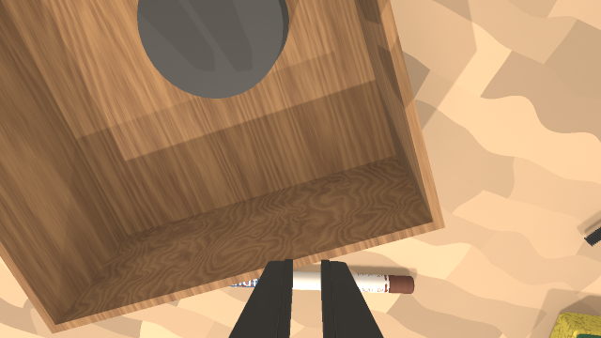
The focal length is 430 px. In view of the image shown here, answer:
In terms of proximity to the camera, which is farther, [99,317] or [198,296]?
[198,296]

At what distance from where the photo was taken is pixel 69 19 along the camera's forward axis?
20.1cm

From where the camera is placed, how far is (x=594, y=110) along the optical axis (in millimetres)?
213

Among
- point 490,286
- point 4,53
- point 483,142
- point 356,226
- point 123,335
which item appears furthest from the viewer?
point 123,335

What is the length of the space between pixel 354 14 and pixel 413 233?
0.105m

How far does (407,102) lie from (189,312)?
0.196 metres

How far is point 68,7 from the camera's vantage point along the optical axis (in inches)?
7.84

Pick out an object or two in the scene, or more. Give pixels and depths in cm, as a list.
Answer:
- cylinder (213, 42): 16.1 cm

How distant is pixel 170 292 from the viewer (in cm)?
16.8

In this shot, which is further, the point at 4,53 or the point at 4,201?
the point at 4,53

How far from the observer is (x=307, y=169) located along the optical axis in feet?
0.738

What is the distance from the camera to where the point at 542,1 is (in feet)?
0.642

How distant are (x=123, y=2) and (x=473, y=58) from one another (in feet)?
0.547

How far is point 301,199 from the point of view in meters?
0.208

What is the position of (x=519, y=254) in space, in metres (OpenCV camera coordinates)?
(0.124, 0.049, 0.243)

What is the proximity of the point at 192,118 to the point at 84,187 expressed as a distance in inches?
2.55

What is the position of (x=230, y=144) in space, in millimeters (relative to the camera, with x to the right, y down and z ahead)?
(-36, -13, 221)

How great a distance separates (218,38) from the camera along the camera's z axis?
6.32 inches
